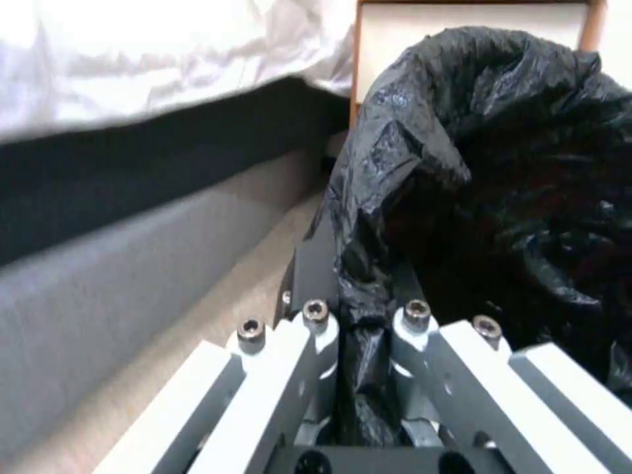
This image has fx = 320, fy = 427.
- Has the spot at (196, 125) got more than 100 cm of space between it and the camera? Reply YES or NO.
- NO
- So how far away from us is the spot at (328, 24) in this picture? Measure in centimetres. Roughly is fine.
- 57 cm
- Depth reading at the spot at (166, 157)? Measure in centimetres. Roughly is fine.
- 50 cm
